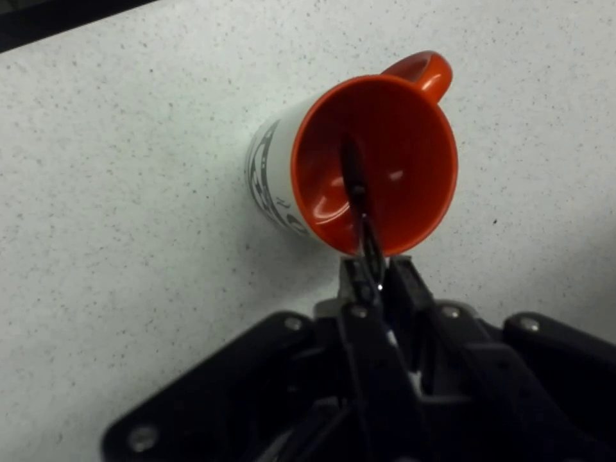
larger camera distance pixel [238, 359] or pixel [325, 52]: pixel [325, 52]
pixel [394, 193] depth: 27cm
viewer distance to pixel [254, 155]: 27cm
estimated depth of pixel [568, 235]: 38cm
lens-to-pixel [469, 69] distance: 34cm
